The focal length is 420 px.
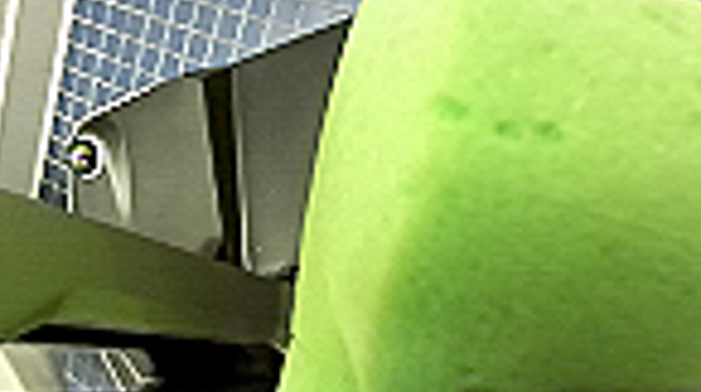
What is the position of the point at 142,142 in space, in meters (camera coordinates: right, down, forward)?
(-0.241, -0.062, 0.484)

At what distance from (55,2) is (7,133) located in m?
0.300

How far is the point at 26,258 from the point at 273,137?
1.109ft

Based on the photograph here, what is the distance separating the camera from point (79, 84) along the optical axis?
879 millimetres

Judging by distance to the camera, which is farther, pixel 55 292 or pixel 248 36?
pixel 248 36

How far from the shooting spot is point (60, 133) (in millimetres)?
914

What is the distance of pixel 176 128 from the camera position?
46.6 centimetres

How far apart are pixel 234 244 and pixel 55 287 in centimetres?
31.1

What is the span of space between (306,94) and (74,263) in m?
0.334

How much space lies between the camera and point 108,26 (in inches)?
32.92

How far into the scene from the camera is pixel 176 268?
0.597ft

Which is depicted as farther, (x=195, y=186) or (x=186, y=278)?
(x=195, y=186)

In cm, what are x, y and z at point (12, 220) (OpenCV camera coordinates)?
(-10.6, 0.8, 12.9)

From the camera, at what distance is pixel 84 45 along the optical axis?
2.832 feet

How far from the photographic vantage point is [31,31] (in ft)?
2.848

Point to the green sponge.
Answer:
[529,210]

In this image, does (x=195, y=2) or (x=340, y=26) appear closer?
(x=340, y=26)

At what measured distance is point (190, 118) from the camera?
45.9 cm
